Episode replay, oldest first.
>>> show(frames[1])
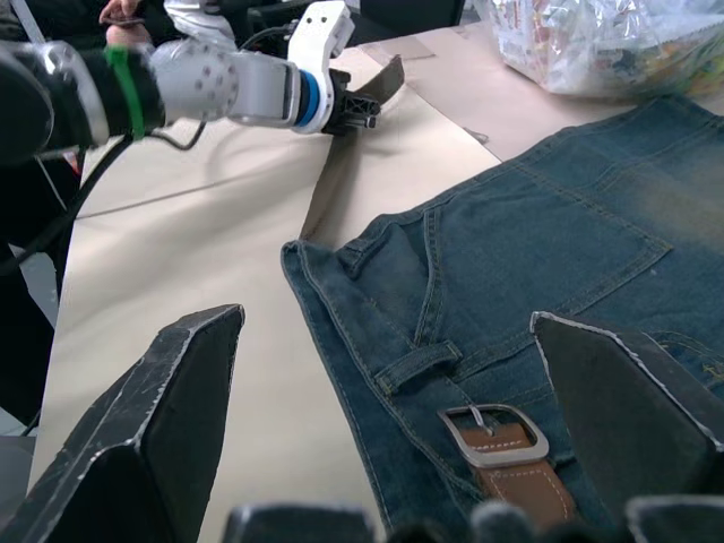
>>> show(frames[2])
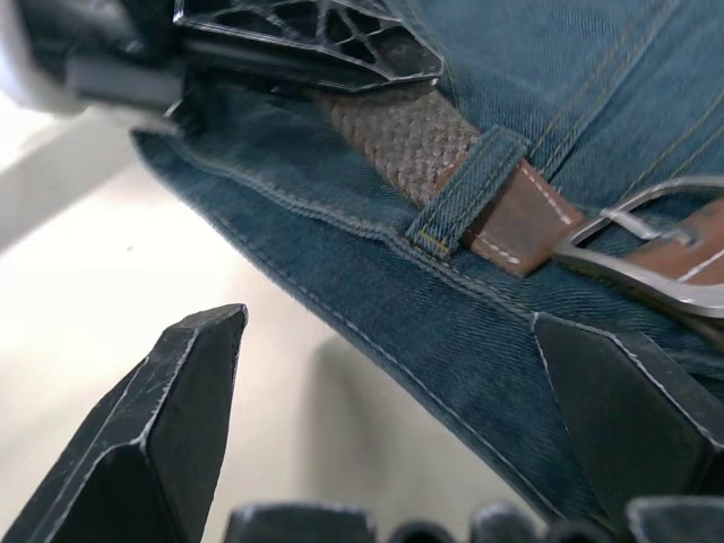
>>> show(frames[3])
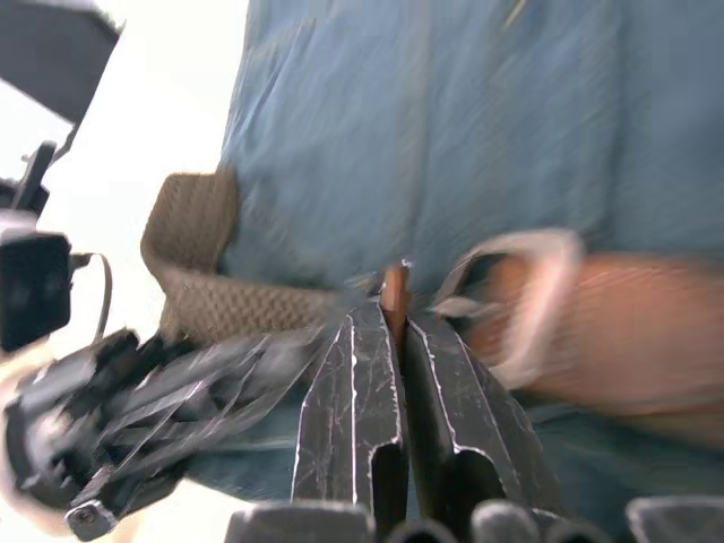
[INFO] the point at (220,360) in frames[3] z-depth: 13 cm
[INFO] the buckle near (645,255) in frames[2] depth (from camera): 10 cm
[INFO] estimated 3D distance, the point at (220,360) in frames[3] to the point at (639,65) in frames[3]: 15 cm
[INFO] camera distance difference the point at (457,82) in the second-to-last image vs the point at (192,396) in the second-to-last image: 7 cm
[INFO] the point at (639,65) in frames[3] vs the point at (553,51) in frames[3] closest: the point at (639,65) in frames[3]
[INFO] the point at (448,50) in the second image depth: 15 cm
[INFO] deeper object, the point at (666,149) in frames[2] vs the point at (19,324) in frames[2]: the point at (19,324) in frames[2]
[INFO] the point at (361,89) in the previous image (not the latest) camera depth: 13 cm
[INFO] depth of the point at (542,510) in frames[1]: 17 cm
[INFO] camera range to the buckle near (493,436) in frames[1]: 19 cm
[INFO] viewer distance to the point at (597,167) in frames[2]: 12 cm
